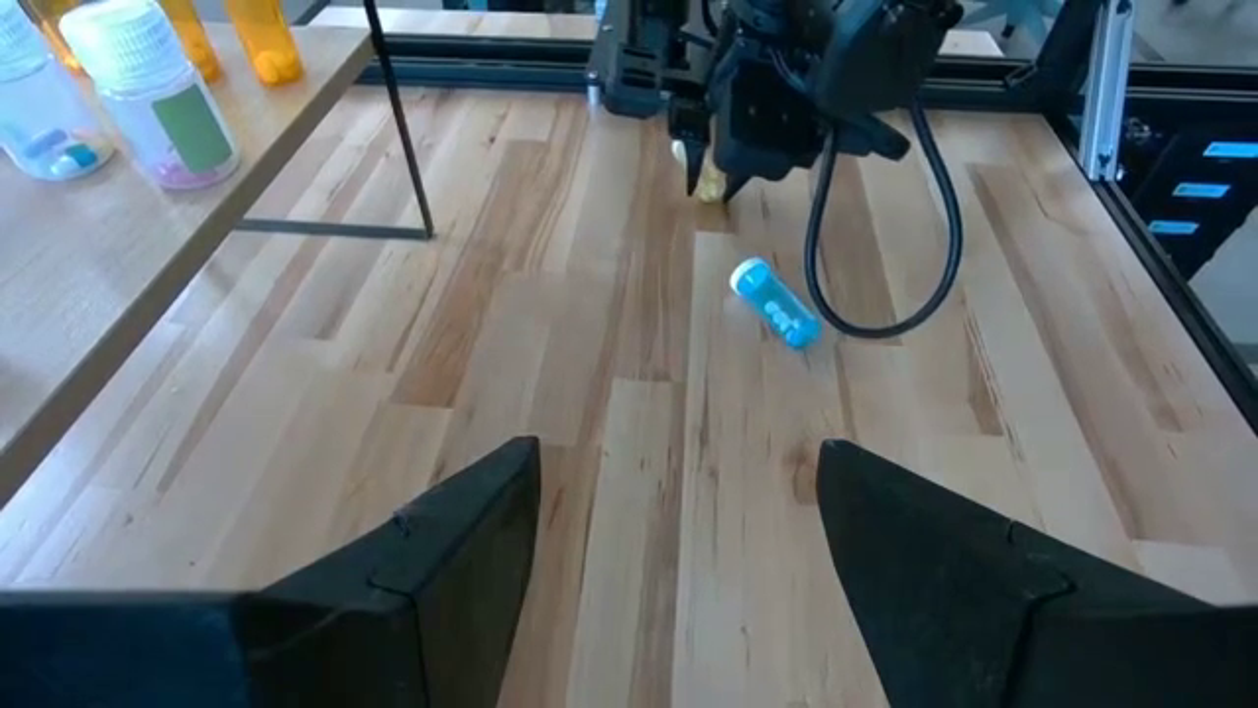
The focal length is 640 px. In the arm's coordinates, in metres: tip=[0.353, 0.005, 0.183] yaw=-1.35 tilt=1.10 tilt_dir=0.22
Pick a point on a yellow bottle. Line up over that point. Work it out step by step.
Yellow bottle: pixel (264, 30)
Going straight down, the gripper lands: below the image
Gap right in the image ≈ -0.184 m
Gap up in the image ≈ 0.256 m
Image right, in the arm's axes = (cos(yaw), sin(yaw)) = (cos(-1.35), sin(-1.35)) = (0.219, -0.976)
Image up, in the arm's axes = (-sin(yaw), cos(yaw)) = (0.976, 0.219)
Move = gap right × image right + gap up × image up = -0.184 × (0.219, -0.976) + 0.256 × (0.976, 0.219) = (0.210, 0.236) m
New position = tip + move = (0.353, 0.005) + (0.210, 0.236) = (0.563, 0.241) m
Length of the move = √(0.210² + 0.236²) = 0.316 m
Lined up already (within 0.02 m)? 0.316 ≥ 0.02, so no
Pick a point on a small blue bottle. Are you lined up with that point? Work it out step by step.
Small blue bottle: pixel (757, 286)
Going straight down, the gripper lands: below the image
Gap right in the image ≈ 0.067 m
Gap up in the image ≈ 0.252 m
Image right, in the arm's axes = (cos(yaw), sin(yaw)) = (cos(-1.35), sin(-1.35)) = (0.219, -0.976)
Image up, in the arm's axes = (-sin(yaw), cos(yaw)) = (0.976, 0.219)
Move = gap right × image right + gap up × image up = 0.067 × (0.219, -0.976) + 0.252 × (0.976, 0.219) = (0.261, -0.010) m
New position = tip + move = (0.353, 0.005) + (0.261, -0.010) = (0.614, -0.005) m
Length of the move = √(0.261² + (-0.010)²) = 0.261 m
Lined up (within 0.02 m)? 0.261 ≥ 0.02, so no
